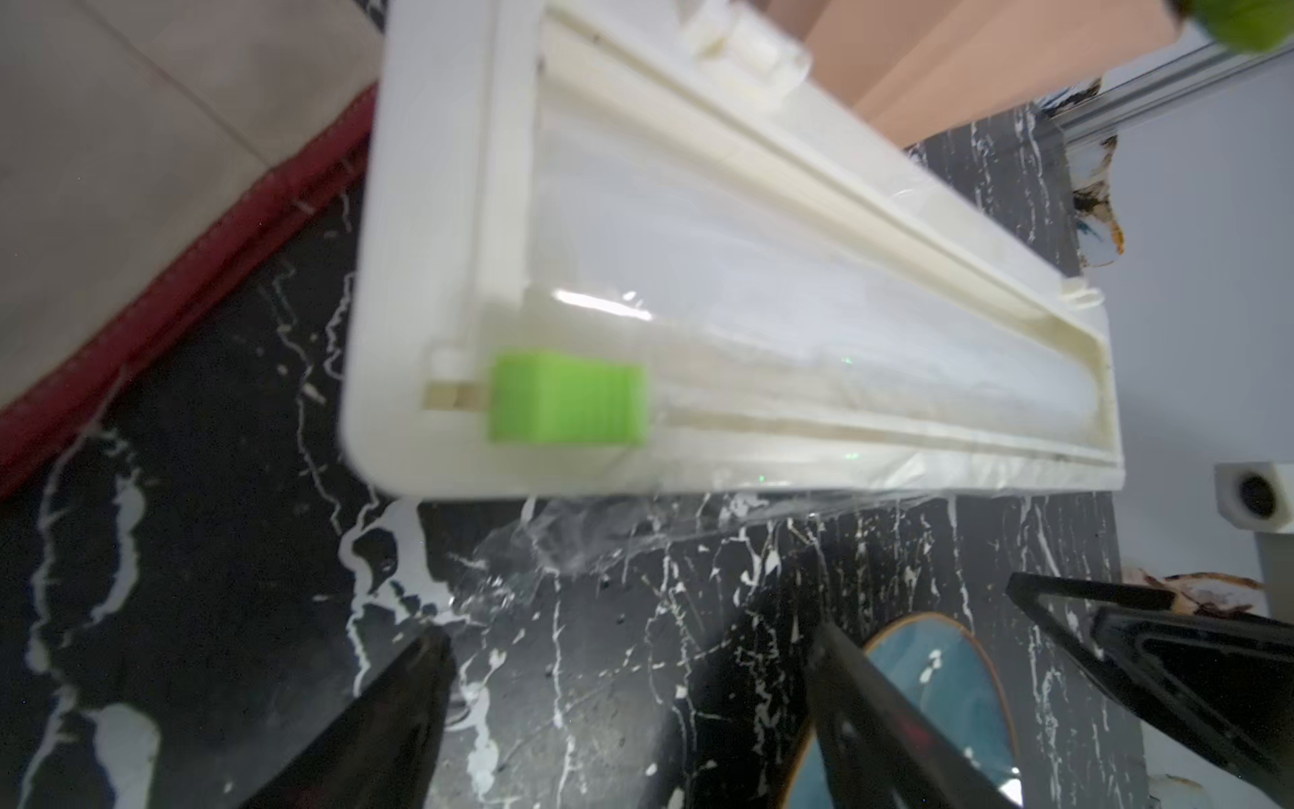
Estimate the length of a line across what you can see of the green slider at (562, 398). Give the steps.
Actual size ≈ 2.0 cm
Endpoints: (489, 396), (646, 402)
Size in pixels = √((646 − 489)² + (402 − 396)²) = 157 px
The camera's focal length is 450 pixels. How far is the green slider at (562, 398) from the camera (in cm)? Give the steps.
Depth = focal length × actual size / size in pixels = 450 × 2.0 / 157 = 5.7 cm
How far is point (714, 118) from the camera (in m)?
0.084
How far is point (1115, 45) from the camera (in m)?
0.128
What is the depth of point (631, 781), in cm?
15.0
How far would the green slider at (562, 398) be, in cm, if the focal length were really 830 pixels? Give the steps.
Depth = focal length × actual size / size in pixels = 830 × 2.0 / 157 = 10.6 cm
